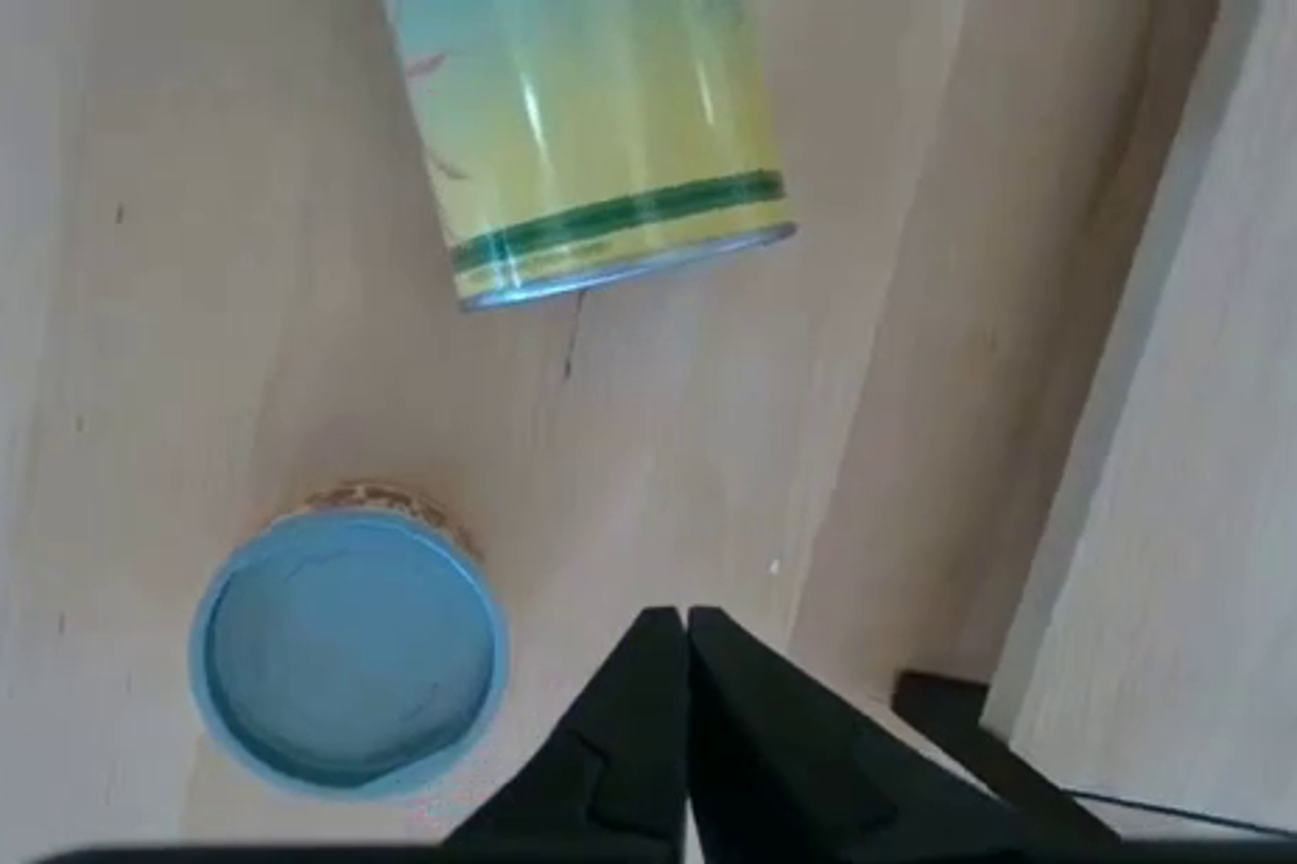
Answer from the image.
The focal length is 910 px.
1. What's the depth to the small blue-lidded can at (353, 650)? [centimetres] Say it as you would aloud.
Nineteen centimetres.
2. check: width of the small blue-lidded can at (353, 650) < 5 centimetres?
No.
